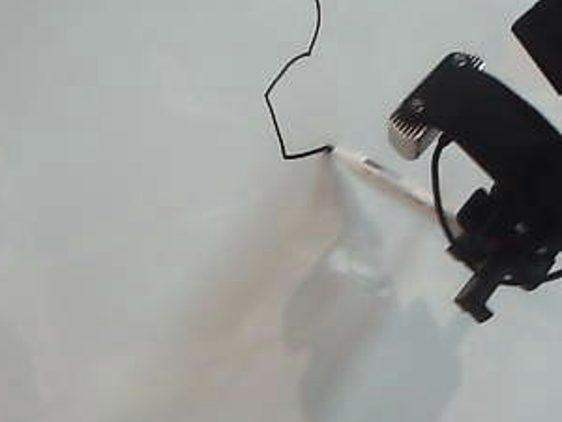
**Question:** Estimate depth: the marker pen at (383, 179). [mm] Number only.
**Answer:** 609

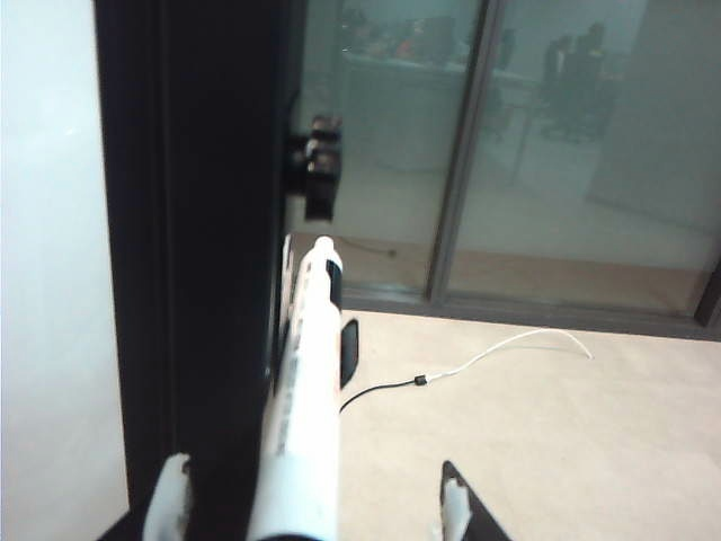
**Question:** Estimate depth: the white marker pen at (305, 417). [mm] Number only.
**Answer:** 108

